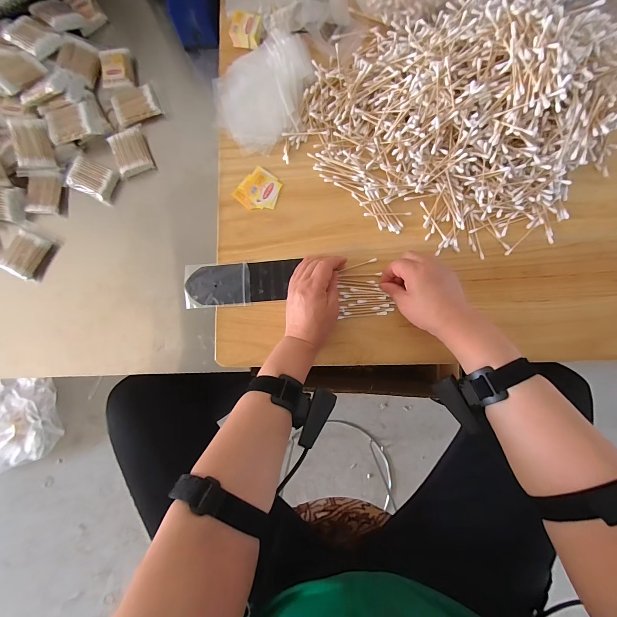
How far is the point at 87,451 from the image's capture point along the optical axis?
936 mm

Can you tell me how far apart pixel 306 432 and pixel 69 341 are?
44.1 cm

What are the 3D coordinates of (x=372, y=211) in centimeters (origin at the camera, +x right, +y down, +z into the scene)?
(9.7, -14.5, 45.1)

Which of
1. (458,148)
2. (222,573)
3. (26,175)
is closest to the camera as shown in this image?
(222,573)

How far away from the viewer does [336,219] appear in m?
0.457

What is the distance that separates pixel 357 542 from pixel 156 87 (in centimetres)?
84.3

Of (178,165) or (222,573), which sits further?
(178,165)

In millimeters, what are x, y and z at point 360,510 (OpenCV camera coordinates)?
(84, 328, 491)

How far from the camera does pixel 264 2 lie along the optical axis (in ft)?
1.524

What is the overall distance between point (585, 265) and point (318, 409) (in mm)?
430

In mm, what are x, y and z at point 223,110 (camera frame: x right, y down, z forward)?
(-133, -307, 468)

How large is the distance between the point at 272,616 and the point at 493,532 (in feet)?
1.019

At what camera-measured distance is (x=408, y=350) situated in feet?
1.393

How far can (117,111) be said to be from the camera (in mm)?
532

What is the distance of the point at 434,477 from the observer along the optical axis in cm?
47.9

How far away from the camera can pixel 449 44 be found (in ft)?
1.246

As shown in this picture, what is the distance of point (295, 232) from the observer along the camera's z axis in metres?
0.462

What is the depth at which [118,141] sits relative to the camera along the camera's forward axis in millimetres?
524

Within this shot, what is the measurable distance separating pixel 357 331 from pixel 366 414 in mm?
563

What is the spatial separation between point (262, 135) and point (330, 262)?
242mm

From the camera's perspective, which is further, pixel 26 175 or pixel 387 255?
pixel 26 175

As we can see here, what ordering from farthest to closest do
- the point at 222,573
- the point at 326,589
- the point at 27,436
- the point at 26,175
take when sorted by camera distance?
1. the point at 27,436
2. the point at 26,175
3. the point at 326,589
4. the point at 222,573

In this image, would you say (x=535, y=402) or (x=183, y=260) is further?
(x=183, y=260)
